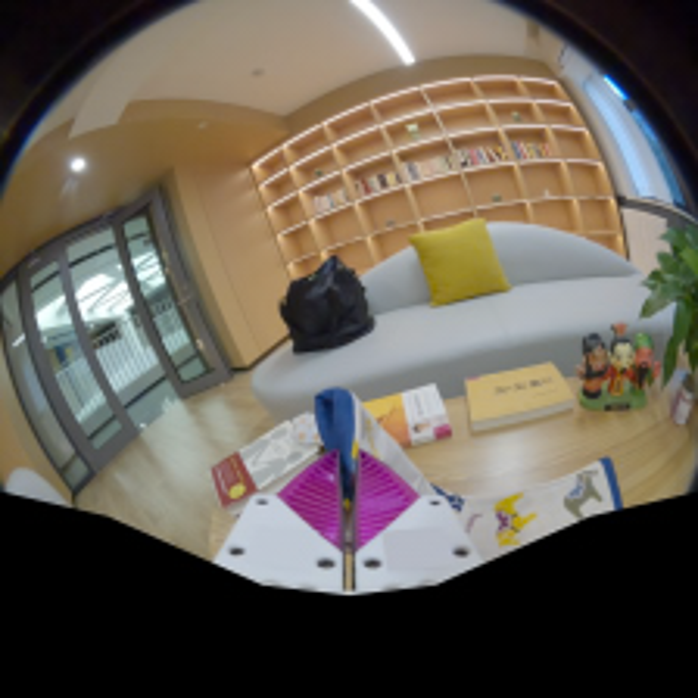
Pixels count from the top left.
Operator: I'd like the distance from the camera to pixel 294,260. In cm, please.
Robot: Looks like 301.5 centimeters.
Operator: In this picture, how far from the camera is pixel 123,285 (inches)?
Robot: The camera is 87.1 inches from pixel 123,285.
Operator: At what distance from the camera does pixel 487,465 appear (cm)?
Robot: Roughly 34.7 centimeters from the viewpoint.
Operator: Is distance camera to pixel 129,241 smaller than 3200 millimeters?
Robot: yes
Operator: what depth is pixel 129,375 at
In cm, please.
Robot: It's 233.1 centimeters away.
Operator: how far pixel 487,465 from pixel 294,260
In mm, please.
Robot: Close to 3046 millimeters.
